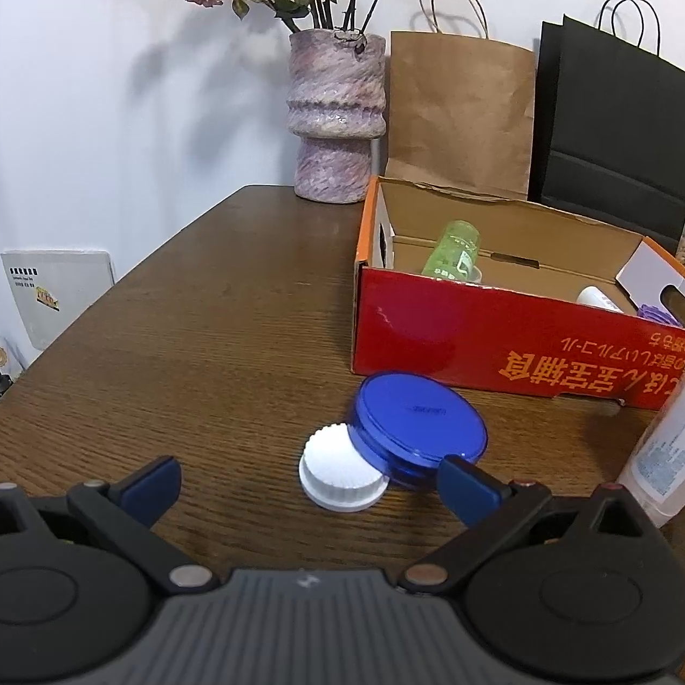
Query: Would the white ribbed cap near (x=338, y=480) need a longer hook than the green bottle near (x=452, y=259) to pull it in to the camera?
Result: No.
Query: If y coordinates were measured upward from the bottom edge of the photo, which of the green bottle near (x=452, y=259) or the blue round lid near (x=416, y=422) would have the larger y?
Result: The green bottle.
